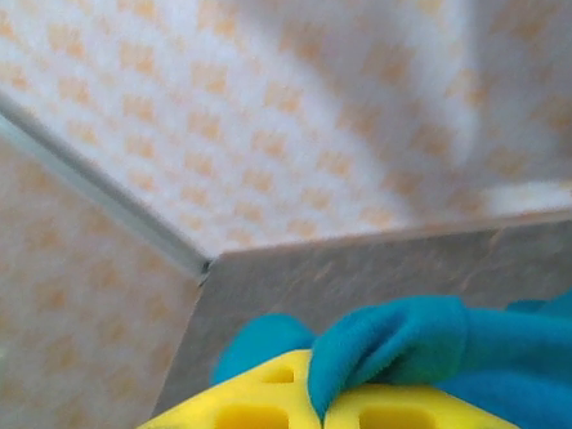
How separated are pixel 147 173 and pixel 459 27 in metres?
0.56

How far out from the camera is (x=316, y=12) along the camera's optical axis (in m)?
0.50

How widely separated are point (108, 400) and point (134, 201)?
336 mm

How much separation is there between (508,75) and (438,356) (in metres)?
0.49

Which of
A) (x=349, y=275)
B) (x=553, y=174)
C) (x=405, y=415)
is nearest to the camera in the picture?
(x=405, y=415)

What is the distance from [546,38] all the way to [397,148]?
0.22 meters

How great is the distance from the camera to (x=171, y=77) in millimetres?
637

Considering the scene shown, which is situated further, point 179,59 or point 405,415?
point 179,59

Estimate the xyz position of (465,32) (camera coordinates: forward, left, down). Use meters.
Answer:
(0.464, -0.173, -0.175)

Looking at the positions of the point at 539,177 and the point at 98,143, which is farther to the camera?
the point at 98,143

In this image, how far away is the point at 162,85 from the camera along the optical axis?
2.144ft

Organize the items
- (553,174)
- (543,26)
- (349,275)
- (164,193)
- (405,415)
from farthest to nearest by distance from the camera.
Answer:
1. (164,193)
2. (349,275)
3. (553,174)
4. (543,26)
5. (405,415)

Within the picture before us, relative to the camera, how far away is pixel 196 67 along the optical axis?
610 mm

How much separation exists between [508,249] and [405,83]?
26.3 cm

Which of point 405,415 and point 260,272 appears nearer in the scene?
point 405,415

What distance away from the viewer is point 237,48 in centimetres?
56.7

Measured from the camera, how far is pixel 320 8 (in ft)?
1.61

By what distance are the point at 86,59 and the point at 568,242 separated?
2.115ft

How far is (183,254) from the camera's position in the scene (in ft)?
3.31

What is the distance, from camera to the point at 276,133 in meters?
0.67

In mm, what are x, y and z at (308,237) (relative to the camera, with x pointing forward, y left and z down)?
(864, -40, 39)

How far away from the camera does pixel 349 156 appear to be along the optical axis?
26.09 inches

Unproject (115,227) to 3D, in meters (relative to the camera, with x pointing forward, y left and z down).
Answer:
(0.924, 0.301, 0.022)
